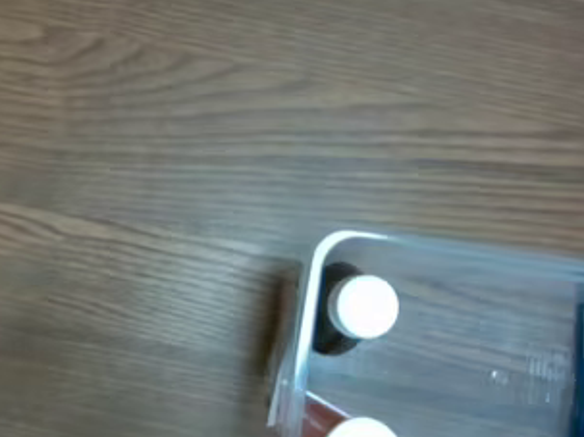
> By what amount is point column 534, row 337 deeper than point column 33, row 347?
around 8.0 centimeters
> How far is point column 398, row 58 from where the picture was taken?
around 45.6 centimeters
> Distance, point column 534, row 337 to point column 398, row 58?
around 20.9 centimeters
